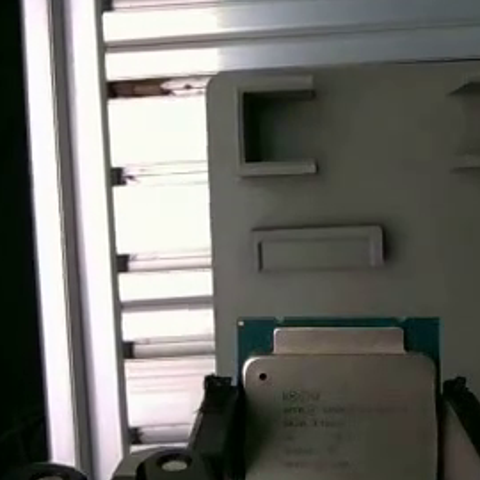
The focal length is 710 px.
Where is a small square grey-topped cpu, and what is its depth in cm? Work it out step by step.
Position in the image: (340, 413)
Edge pixels: (248, 428), (436, 428)
Apparent size = 436 - 248 = 188 px
True size: about 4.0 cm
Depth = focal length * true size / apparent size = 710 * 4.0 / 188 = 15.1 cm
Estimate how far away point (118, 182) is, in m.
0.324
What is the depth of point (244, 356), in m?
0.153
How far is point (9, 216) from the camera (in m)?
1.155
